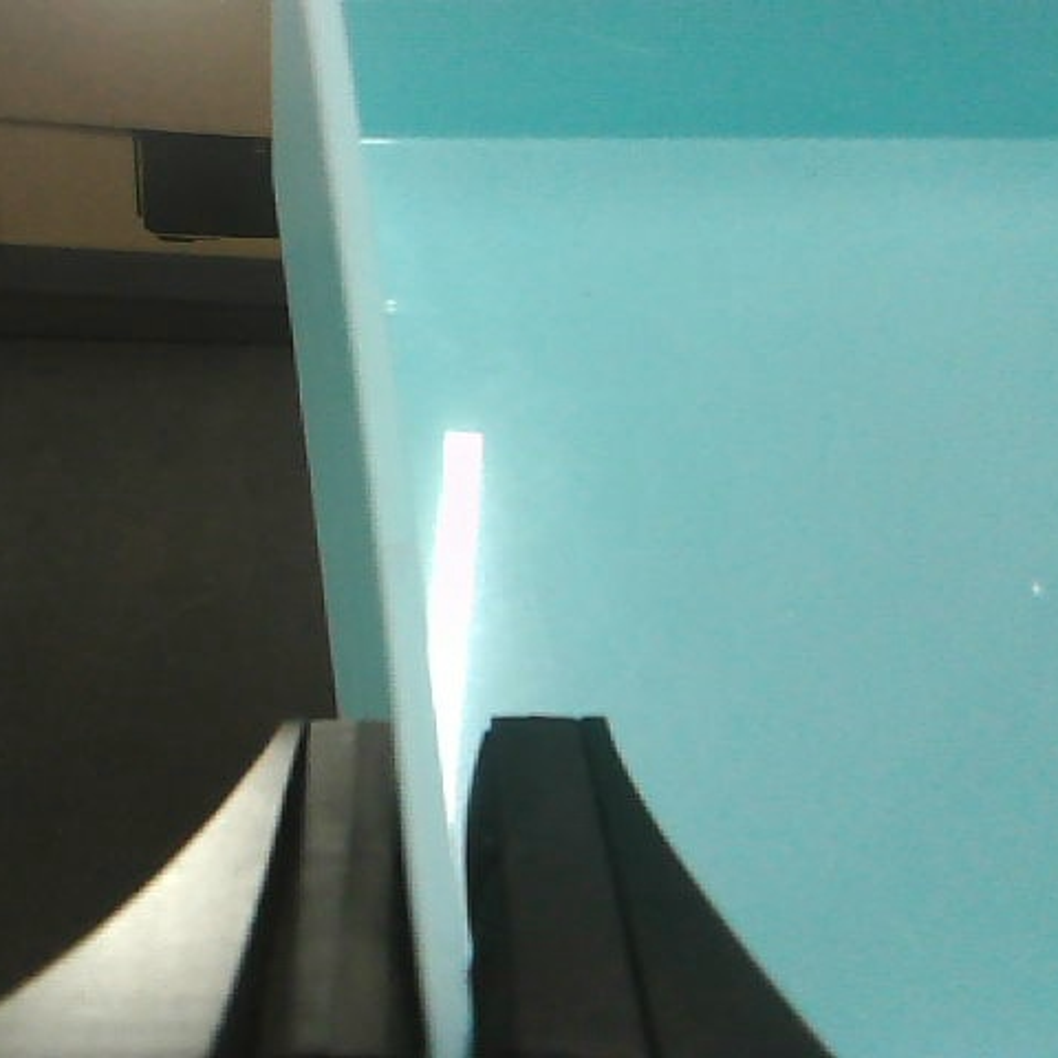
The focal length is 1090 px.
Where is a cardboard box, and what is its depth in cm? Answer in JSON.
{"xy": [49, 186], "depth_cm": 75.5}
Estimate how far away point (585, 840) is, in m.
0.089
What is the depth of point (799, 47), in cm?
24.8
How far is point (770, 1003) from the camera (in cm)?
7.2
